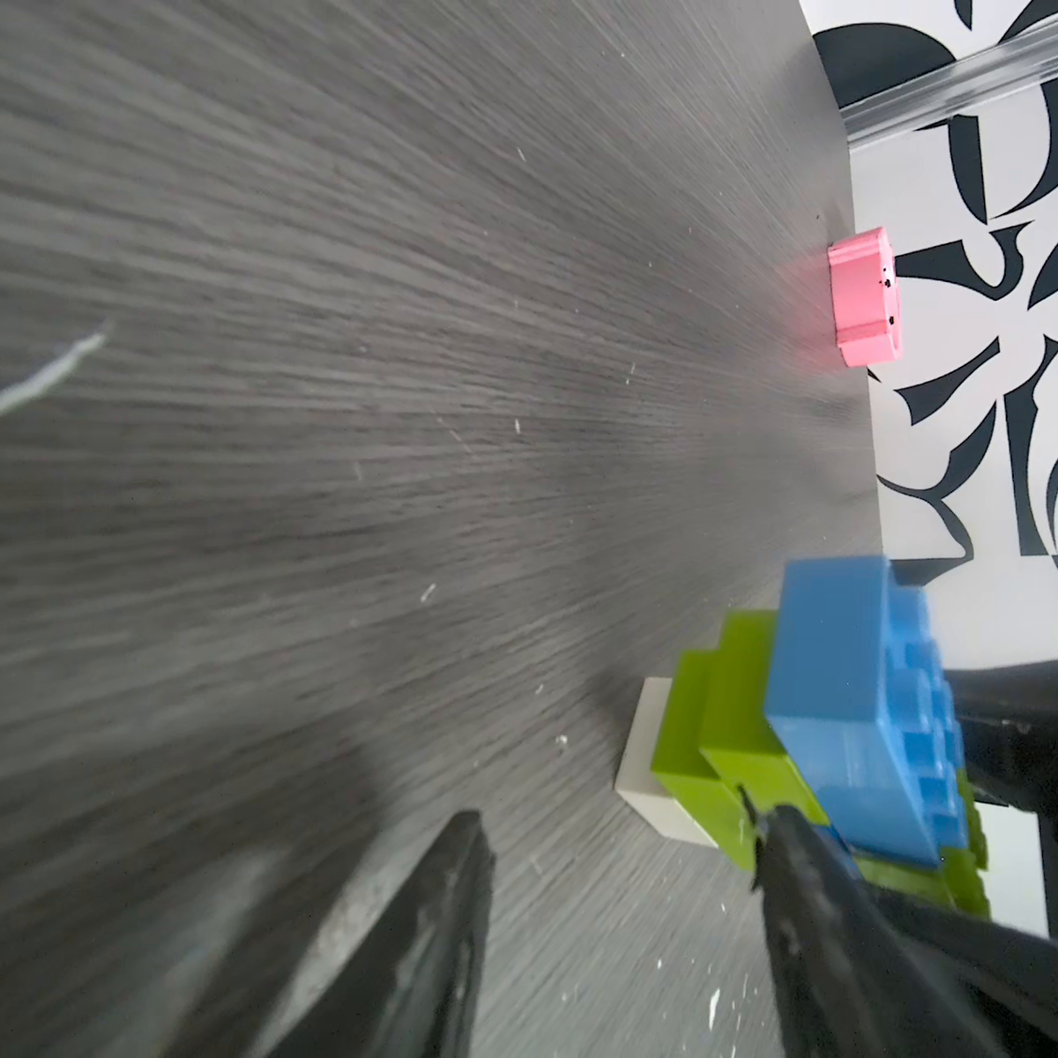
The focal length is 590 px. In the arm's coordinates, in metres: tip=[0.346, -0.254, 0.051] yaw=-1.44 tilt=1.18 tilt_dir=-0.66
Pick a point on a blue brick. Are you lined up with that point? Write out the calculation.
Blue brick: at (860, 696)
Spot straight below the gripper: (462, 816)
Error right in the image ≈ 0.013 m
Error up in the image ≈ 0.021 m
Image right, in the arm's axes = (cos(yaw), sin(yaw)) = (cos(-1.44), sin(-1.44)) = (0.130, -0.991)
Image up, in the arm's axes = (-sin(yaw), cos(yaw)) = (0.991, 0.130)
Move = error right × image right + error up × image up = 0.013 × (0.130, -0.991) + 0.021 × (0.991, 0.130) = (0.023, -0.010) m
New position = tip + move = (0.346, -0.254) + (0.023, -0.010) = (0.369, -0.264) m
Distance to move = √(0.023² + (-0.010)²) = 0.025 m
Lined up (within 0.02 m)? 0.025 ≥ 0.02, so no
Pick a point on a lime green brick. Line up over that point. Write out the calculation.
Lime green brick: at (743, 751)
Spot straight below the gripper: (462, 816)
Error right in the image ≈ 0.025 m
Error up in the image ≈ 0.011 m
Image right, in the arm's axes = (cos(yaw), sin(yaw)) = (cos(-1.44), sin(-1.44)) = (0.130, -0.991)
Image up, in the arm's axes = (-sin(yaw), cos(yaw)) = (0.991, 0.130)
Move = error right × image right + error up × image up = 0.025 × (0.130, -0.991) + 0.011 × (0.991, 0.130) = (0.014, -0.023) m
New position = tip + move = (0.346, -0.254) + (0.014, -0.023) = (0.360, -0.277) m
Distance to move = √(0.014² + (-0.023)²) = 0.027 m
Lined up before moving (within 0.02 m)? 0.027 ≥ 0.02, so no
